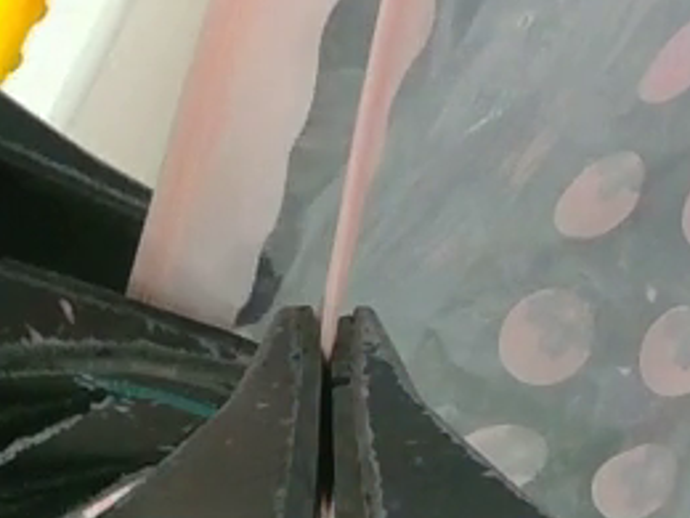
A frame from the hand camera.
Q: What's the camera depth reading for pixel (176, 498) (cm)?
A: 8.7 centimetres
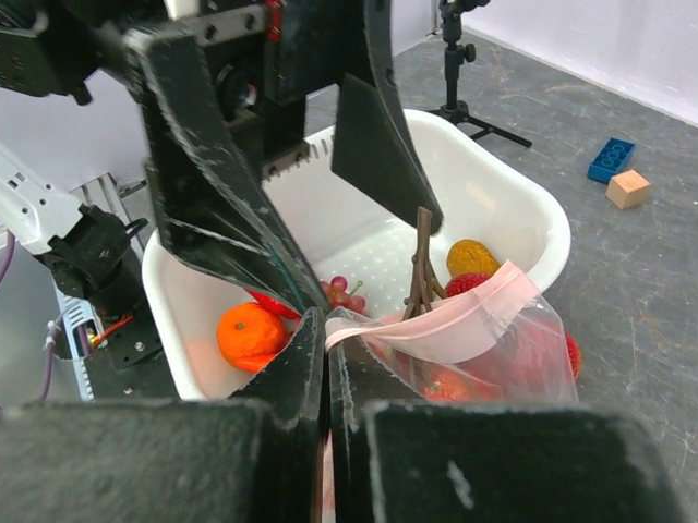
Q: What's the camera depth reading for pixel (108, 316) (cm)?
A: 56.7 centimetres
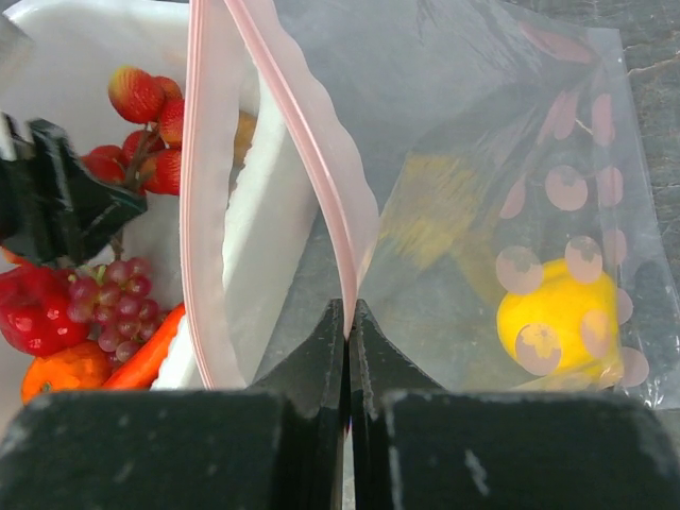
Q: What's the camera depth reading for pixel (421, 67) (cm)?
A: 38.3 centimetres
